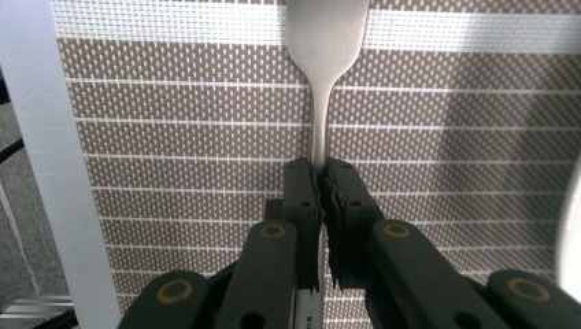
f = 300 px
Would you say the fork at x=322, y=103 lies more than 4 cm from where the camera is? Yep
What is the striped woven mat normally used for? It is normally used to protect a table under dishes and cutlery.
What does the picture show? A black gripper holds a metal utensil by its handle above a brown woven mat with white stripes.
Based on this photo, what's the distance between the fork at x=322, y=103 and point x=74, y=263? 12.1 cm
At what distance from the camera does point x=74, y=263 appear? 12.3 cm
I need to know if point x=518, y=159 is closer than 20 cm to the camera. Yep
